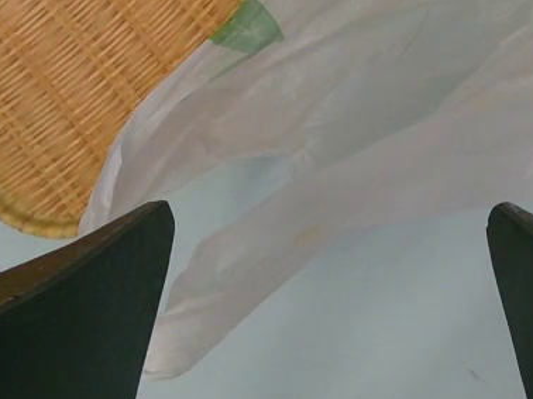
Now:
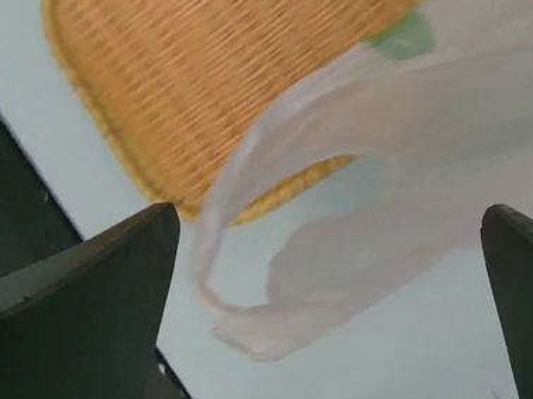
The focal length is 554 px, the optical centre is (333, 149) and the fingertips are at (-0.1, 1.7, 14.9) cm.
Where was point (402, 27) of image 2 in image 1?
[243, 17]
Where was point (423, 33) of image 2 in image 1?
[267, 20]
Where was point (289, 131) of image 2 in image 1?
[166, 145]
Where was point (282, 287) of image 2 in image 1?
[177, 301]
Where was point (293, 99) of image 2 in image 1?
[153, 108]
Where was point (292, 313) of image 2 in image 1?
[181, 324]
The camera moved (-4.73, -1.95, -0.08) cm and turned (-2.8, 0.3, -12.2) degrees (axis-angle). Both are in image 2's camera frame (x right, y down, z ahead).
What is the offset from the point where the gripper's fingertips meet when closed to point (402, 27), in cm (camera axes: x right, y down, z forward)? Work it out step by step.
Same point in image 1: (243, 17)
Lens distortion: small
With the camera's turn undone = (243, 17) rotated by (2.8, -0.3, 12.2) degrees = (272, -29)
Parallax in x = 272 - 402 = -130 px
Pixels from centre = 272 - 333 = -61 px
Depth = (focal length * move right - pixels from centre * move ahead) / parallax = (554 * (-4.73) - (-61) * (-0.08)) / (-130) = (-2620.42 - 4.88) / (-130) = -2625.3 / (-130) = 20.2 cm
Right of the camera = (x - centre x) * depth / focal length = (402 - 333) * 20.2 / 554 = 2.5 cm
Down from the camera = (y - centre y) * depth / focal length = (27 - 149) * 20.2 / 554 = -4.4 cm
Offset = (right, down, depth) - fingertips = (2.5, -4.4, 20.2) - (-0.1, 1.7, 14.9) = (2.6, -6.1, 5.3) cm
Between the fingers? no
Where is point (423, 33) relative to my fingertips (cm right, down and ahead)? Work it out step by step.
Same point in image 1: (267, 20)
Lens distortion: small
With the camera's turn undone = (267, 20) rotated by (2.8, -0.3, 12.2) degrees = (295, -20)
Parallax in x = 295 - 423 = -128 px
Pixels from centre = 295 - 333 = -38 px
Depth = (focal length * move right - pixels from centre * move ahead) / parallax = (554 * (-4.73) - (-38) * (-0.08)) / (-128) = (-2620.42 - 3.04) / (-128) = -2623.46 / (-128) = 20.5 cm
Right of the camera = (x - centre x) * depth / focal length = (423 - 333) * 20.5 / 554 = 3.3 cm
Down from the camera = (y - centre y) * depth / focal length = (33 - 149) * 20.5 / 554 = -4.3 cm
Offset = (right, down, depth) - fingertips = (3.3, -4.3, 20.5) - (-0.1, 1.7, 14.9) = (3.4, -6.0, 5.6) cm
Between the fingers? no
